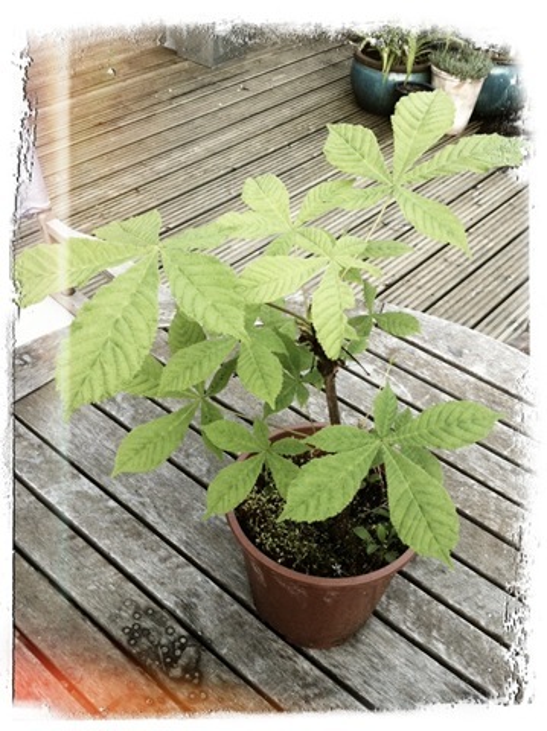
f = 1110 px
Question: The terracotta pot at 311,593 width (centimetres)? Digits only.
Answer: 18.8

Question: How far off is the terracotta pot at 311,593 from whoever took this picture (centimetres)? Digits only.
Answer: 119.8

